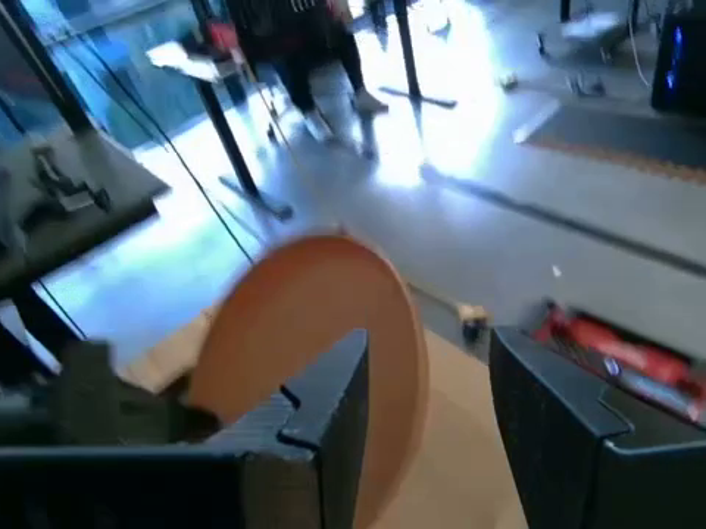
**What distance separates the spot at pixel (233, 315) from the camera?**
Depth: 34.3cm.

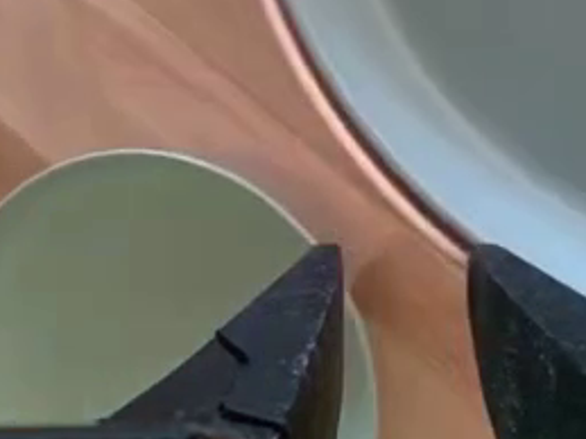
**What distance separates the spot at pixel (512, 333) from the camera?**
Depth: 9.1cm.

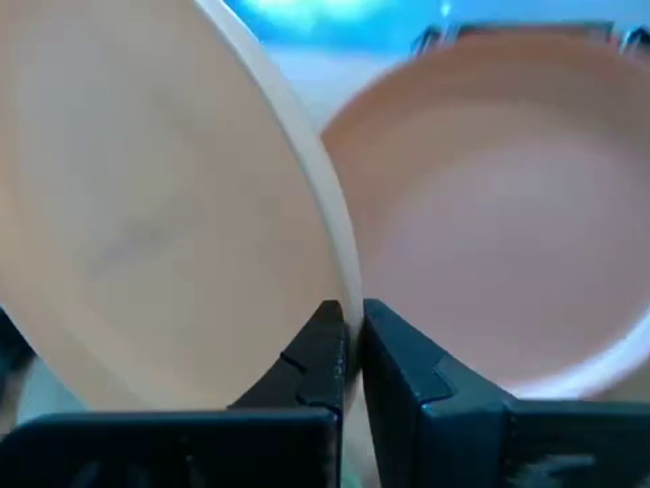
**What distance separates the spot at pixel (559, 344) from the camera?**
Depth: 18.9cm.

